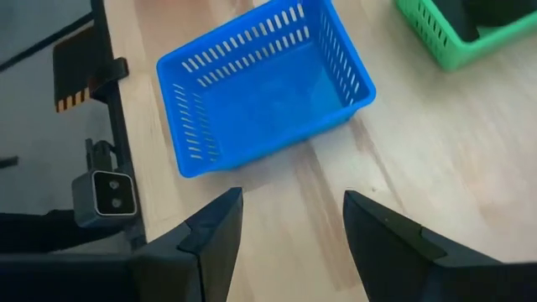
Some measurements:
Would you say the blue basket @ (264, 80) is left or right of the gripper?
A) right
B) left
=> B
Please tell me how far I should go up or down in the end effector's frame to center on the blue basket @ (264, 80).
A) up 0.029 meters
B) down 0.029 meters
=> A
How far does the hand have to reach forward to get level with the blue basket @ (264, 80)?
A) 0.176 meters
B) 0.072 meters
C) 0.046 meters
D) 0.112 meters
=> A
